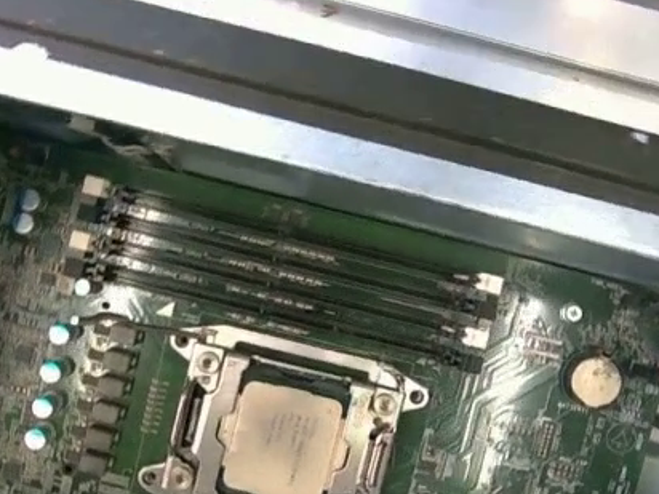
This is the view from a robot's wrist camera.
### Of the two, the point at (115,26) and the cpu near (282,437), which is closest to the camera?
Should be the point at (115,26).

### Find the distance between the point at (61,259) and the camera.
24.6 centimeters.

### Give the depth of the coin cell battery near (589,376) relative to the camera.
That's 24.9 centimeters.

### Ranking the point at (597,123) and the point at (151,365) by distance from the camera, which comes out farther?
The point at (151,365) is more distant.

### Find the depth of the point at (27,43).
About 9.8 centimeters from the camera.

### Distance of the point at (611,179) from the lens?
The depth is 10.1 centimeters.

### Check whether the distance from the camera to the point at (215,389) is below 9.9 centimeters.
no

